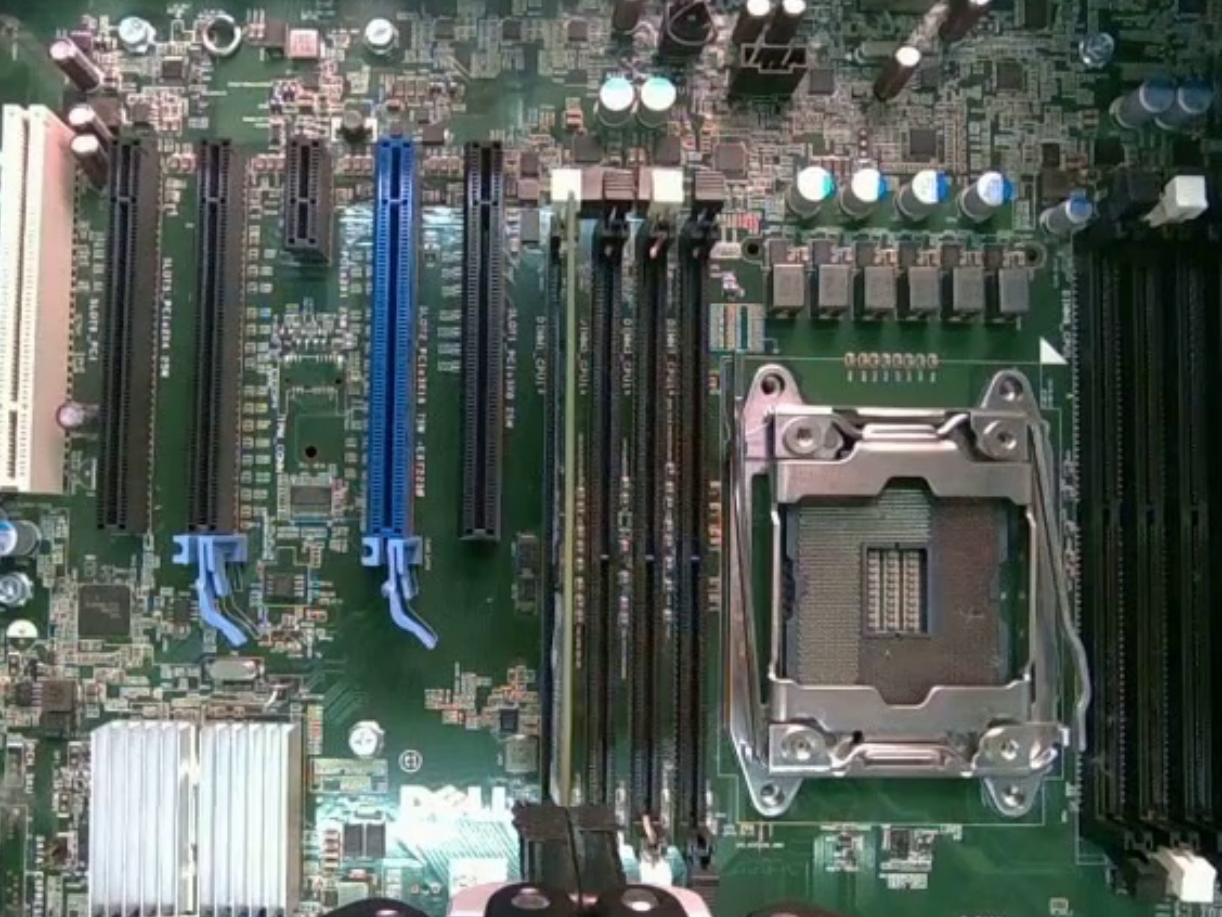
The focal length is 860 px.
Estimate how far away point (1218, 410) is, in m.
0.197
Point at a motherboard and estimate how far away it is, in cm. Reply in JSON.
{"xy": [618, 397], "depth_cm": 19.7}
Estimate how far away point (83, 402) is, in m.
0.199
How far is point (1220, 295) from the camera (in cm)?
19.6
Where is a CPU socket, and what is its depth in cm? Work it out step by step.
Location: (902, 634)
Endpoints: (905, 774), (908, 409)
Apparent size = √((908 - 905)² + (774 - 409)²) = 365 px
True size ≈ 8.3 cm
Distance = focal length · true size / apparent size = 860 · 8.3 / 365 = 19.6 cm
